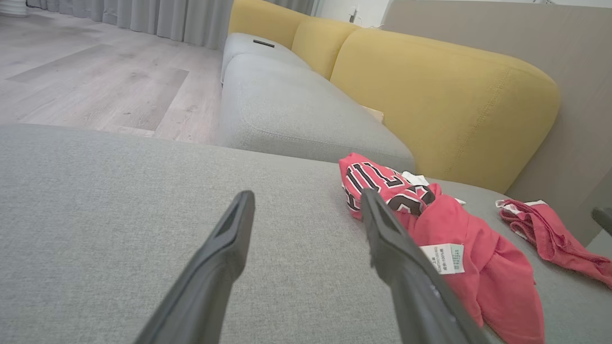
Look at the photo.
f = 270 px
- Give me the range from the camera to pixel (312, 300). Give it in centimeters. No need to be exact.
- It's about 23 cm away.
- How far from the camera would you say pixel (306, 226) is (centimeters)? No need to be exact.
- Close to 31 cm.
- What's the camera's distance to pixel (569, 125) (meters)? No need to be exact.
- Approximately 0.75 m.
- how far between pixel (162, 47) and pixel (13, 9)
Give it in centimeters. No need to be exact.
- Best guess: 119 cm.
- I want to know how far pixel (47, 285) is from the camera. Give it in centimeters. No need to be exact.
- Roughly 18 cm.
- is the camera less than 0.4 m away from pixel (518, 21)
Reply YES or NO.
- NO
